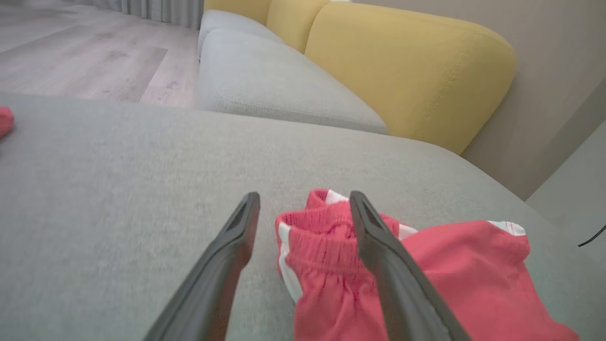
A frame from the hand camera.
I'm trying to figure out how much farther back the spot at (x=459, y=94) is than the spot at (x=533, y=318). Any idea in cm?
47.8 cm.
Which object lies further away from the lens, the spot at (x=361, y=89) or the spot at (x=99, y=71)?
The spot at (x=99, y=71).
Is the spot at (x=69, y=19) in front of the spot at (x=323, y=148), as seen from the camera? Write 1 for yes and 0 for no.
0
Need depth of the spot at (x=63, y=41) from the camera. Give it in cm.
140.8 cm.
How far off is the spot at (x=323, y=148) from the spot at (x=361, y=89) in cm?
72.2 cm.
